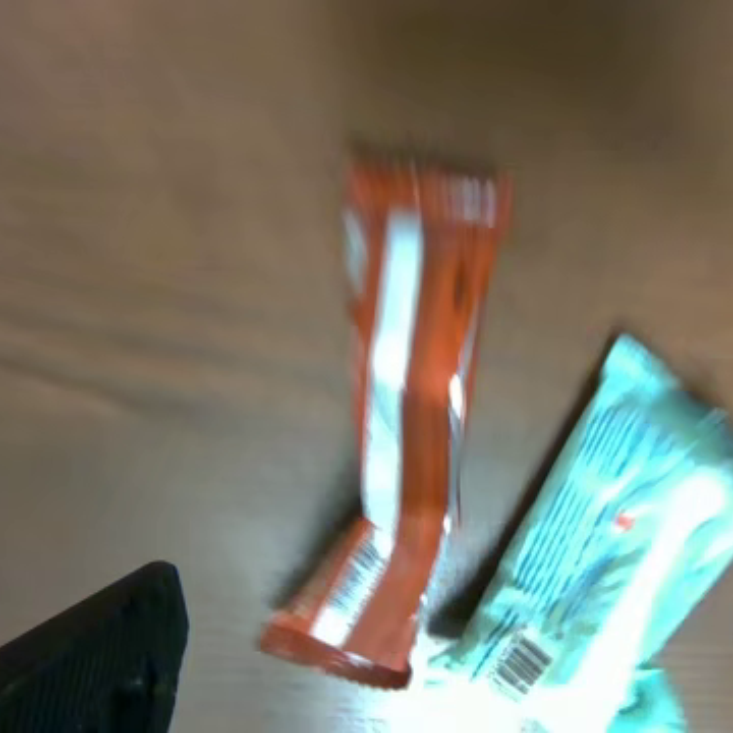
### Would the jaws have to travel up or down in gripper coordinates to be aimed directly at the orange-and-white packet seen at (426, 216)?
Up.

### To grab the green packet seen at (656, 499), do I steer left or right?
Right.

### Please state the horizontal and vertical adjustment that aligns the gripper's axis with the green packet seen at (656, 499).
2.3 in right, then 1.9 in down.

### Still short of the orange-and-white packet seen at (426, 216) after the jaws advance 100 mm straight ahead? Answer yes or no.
Yes.

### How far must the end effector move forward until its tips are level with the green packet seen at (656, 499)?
3.4 in.

